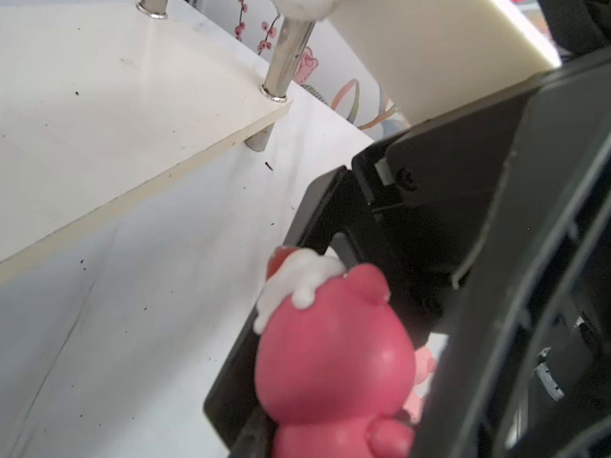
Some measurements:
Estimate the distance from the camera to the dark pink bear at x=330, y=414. Around 7.6 cm.
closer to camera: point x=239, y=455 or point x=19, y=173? Point x=239, y=455.
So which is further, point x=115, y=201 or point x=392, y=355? That's point x=115, y=201.
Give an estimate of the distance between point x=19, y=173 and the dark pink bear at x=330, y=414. Just about 23.8 cm.
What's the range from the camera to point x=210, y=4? Somewhere near 76.9 cm.
